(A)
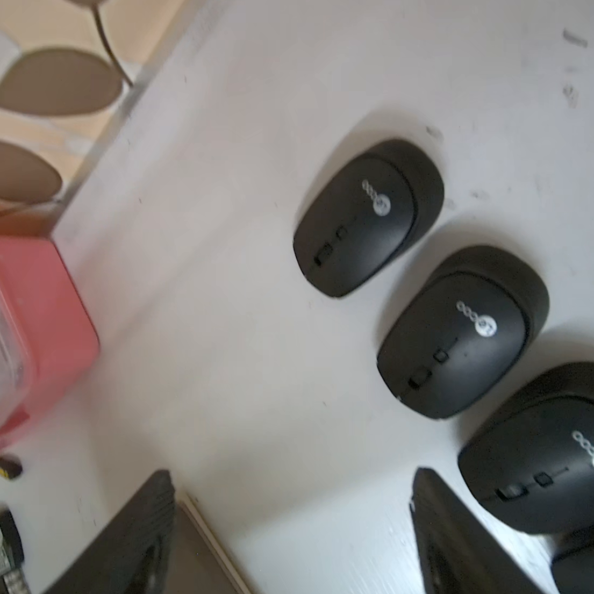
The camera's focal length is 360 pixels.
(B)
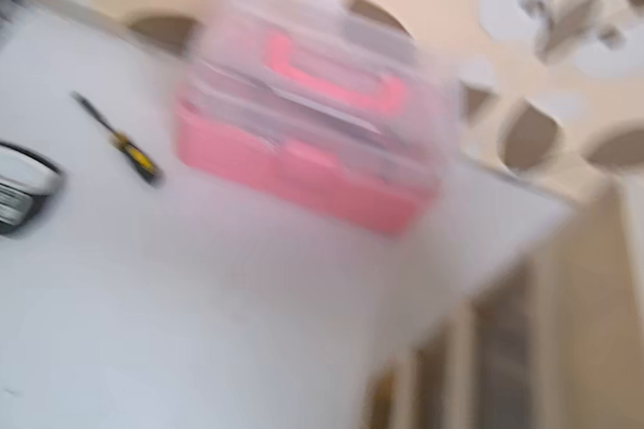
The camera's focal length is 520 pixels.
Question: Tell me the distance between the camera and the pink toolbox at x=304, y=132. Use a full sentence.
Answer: From the viewpoint of this photo, the pink toolbox at x=304, y=132 is 47.0 cm away.

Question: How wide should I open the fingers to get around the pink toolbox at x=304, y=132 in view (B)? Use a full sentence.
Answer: Side to side, the width of the pink toolbox at x=304, y=132 in view (B) is about 25.7 cm.

